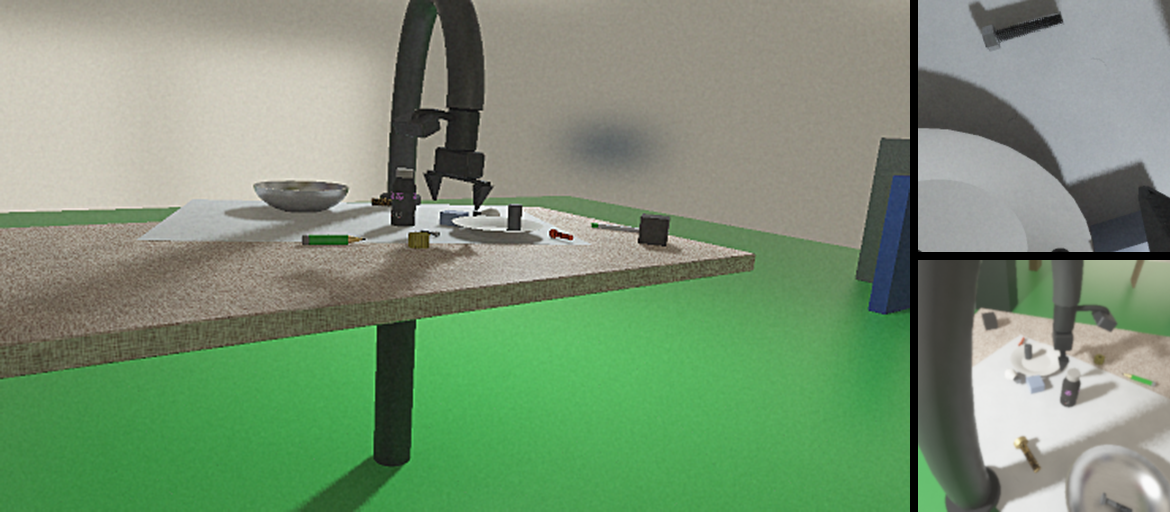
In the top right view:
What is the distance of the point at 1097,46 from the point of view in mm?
165

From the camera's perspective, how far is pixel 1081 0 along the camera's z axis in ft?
0.52

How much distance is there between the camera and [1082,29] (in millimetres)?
162

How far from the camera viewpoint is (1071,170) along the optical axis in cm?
19.2

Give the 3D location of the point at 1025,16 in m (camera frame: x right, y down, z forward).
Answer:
(-0.008, -0.048, 0.159)

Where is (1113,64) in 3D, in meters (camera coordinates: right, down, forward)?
(0.032, -0.028, 0.169)

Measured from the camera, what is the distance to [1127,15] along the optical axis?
0.16 meters

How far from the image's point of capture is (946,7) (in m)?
0.16

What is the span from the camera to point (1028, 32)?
15.6 centimetres

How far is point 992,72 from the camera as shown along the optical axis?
170 millimetres

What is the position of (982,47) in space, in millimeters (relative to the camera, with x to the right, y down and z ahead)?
(-27, -35, 165)

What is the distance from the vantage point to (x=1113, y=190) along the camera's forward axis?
19.7cm
